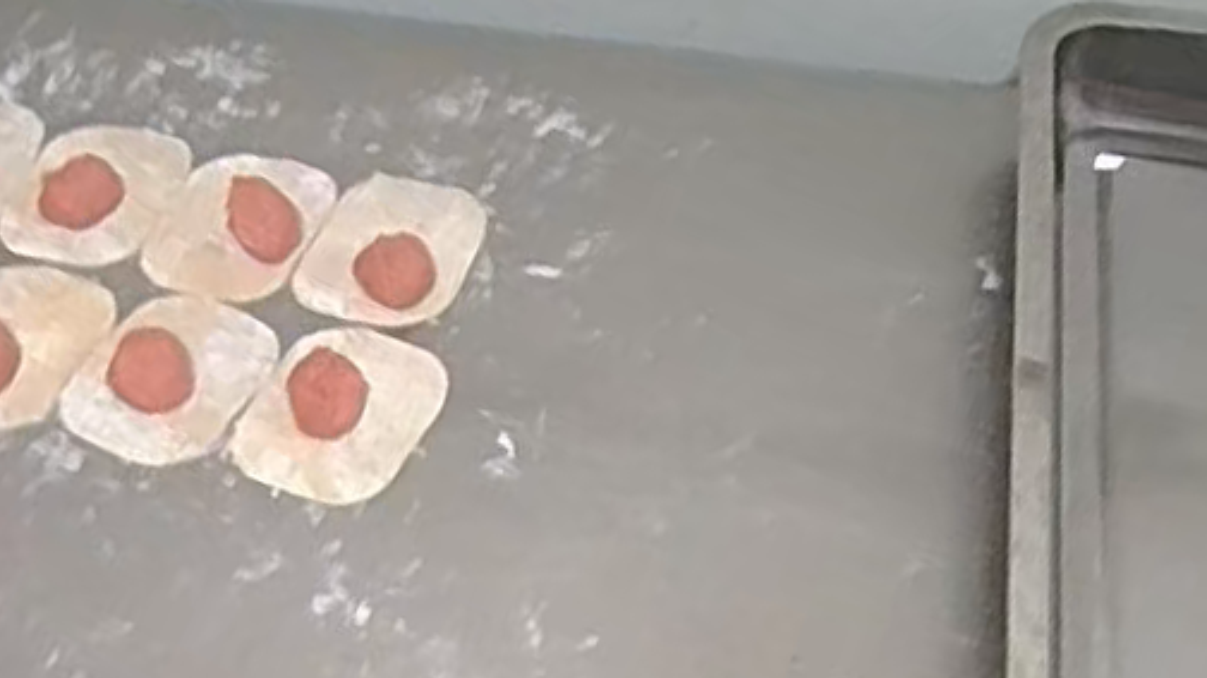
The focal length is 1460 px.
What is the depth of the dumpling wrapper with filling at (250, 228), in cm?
67.4
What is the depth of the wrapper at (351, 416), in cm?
61.3
